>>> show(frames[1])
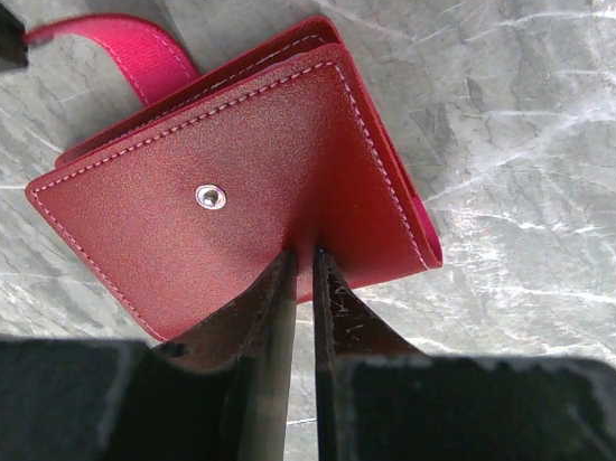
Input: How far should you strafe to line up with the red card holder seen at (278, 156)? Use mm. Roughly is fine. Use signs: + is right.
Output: -6
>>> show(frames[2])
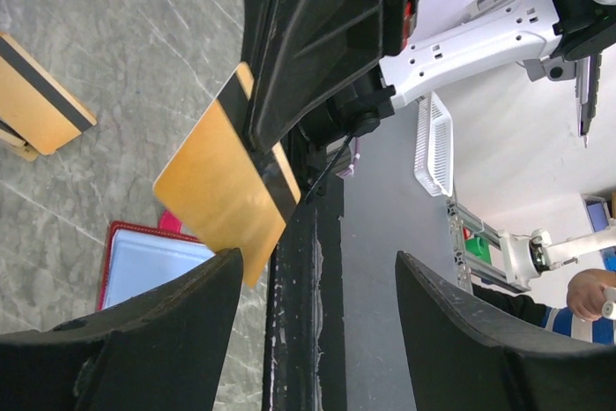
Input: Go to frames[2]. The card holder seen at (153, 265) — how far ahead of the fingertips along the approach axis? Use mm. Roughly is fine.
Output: 93
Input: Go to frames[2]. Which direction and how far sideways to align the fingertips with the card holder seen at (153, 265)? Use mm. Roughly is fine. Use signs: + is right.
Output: -153
